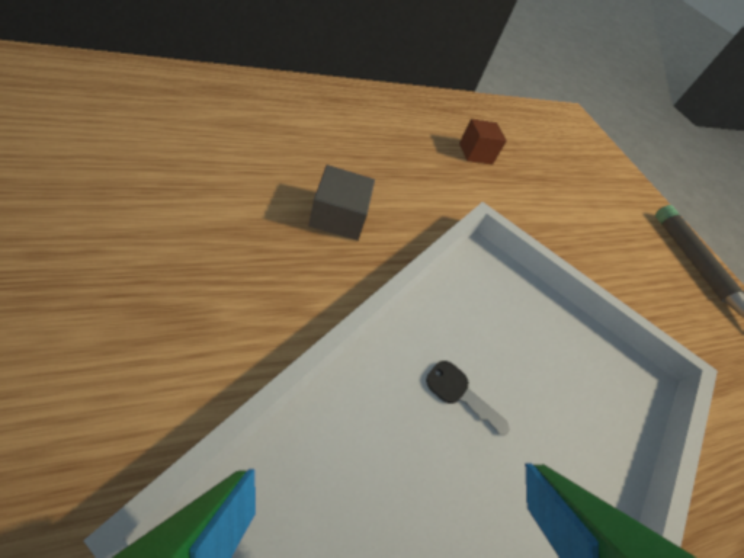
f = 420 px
What is the block at (x=483, y=141)'s position relative to the fingertips, in the tool frame?
A) left: 0.074 meters, down: 0.166 meters and forward: 0.201 meters
B) right: 0.074 meters, down: 0.166 meters and forward: 0.201 meters
C) right: 0.074 meters, up: 0.166 meters and forward: 0.201 meters
D) left: 0.074 meters, up: 0.166 meters and forward: 0.201 meters
C) right: 0.074 meters, up: 0.166 meters and forward: 0.201 meters

Need depth of the block at (x=342, y=202) from the camera.
A) 0.232 meters
B) 0.092 meters
C) 0.146 meters
D) 0.369 meters
A) 0.232 meters

In this wrist-cam shot, is the marker at (x=702, y=259) right of the fingers?
A) No
B) Yes
B) Yes

